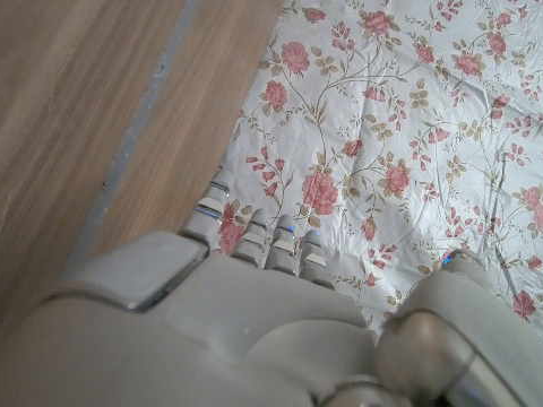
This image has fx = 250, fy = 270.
Compute the depth of point <298, 45> in camera coordinates. In mm, please. Roughly is fine. Number only. Answer: 546
Point <351, 157> and point <225, 98>: distance in mm? Roughly is fine. Number only. Answer: 280
Please compare point <351, 157> and point <157, 114> and say which is nearer to the camera. Answer: point <157, 114>
Looking at this photo, what's the depth of point <337, 84> in mm? Roughly is fine. Number only. Answer: 545
How far is point <10, 318> located from point <298, 45> in mm? Roughly is fine. Number only. Answer: 570
Compared with point <225, 98>, is point <154, 173> closer to the camera? Answer: Yes.
What's the distance from my viewpoint to point <10, 318> in mm? Roughly is fine. Number only. Answer: 179
